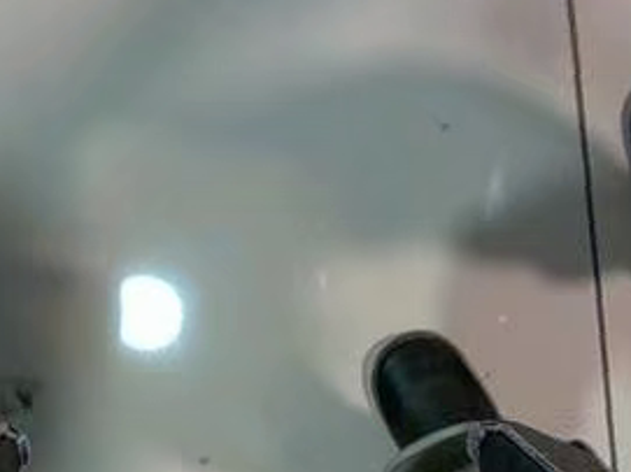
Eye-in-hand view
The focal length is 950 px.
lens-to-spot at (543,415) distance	66.1 cm
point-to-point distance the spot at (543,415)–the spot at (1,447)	60.5 cm
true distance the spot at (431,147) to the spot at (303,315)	14.2 cm
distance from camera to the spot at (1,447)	9.6 cm
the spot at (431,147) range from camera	65.3 cm
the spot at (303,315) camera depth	66.2 cm
